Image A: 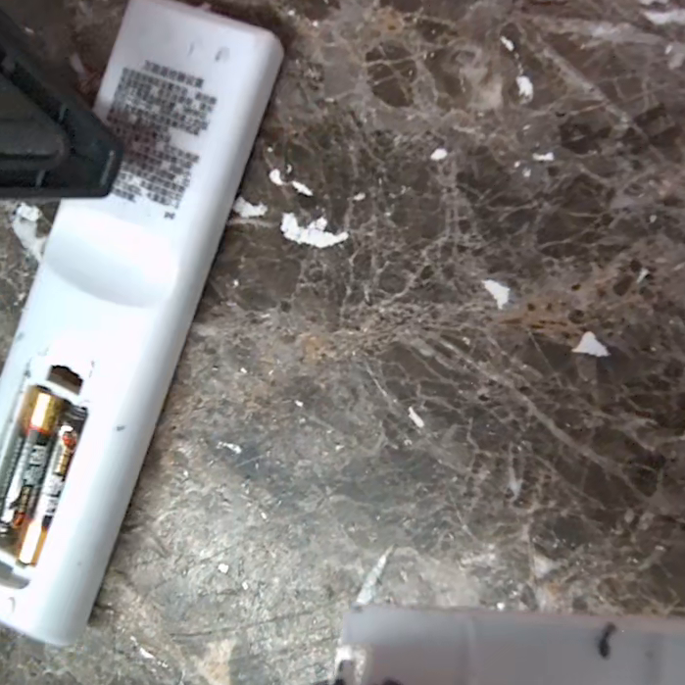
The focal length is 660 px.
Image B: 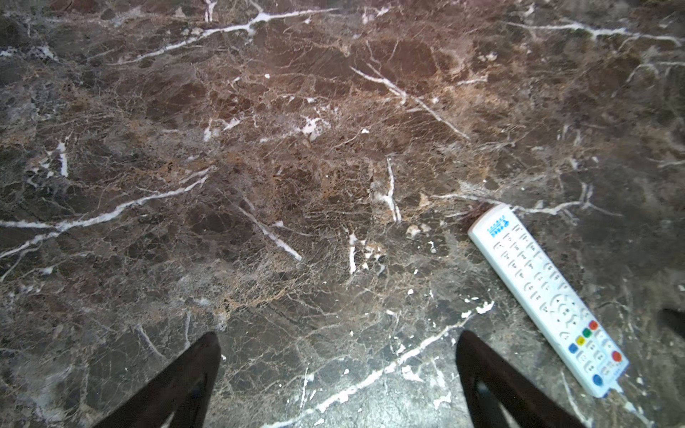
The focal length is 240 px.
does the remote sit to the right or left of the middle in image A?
Left.
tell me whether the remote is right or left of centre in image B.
Right.
